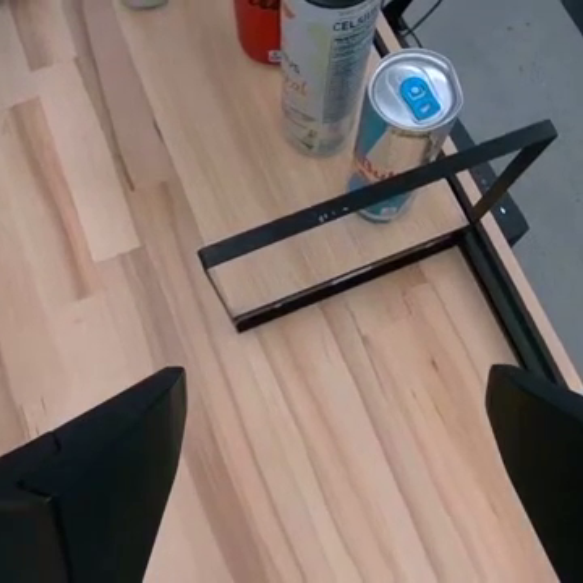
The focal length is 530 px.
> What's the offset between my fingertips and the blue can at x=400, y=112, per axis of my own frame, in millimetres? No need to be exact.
47 to the right; 48 up; 203 forward
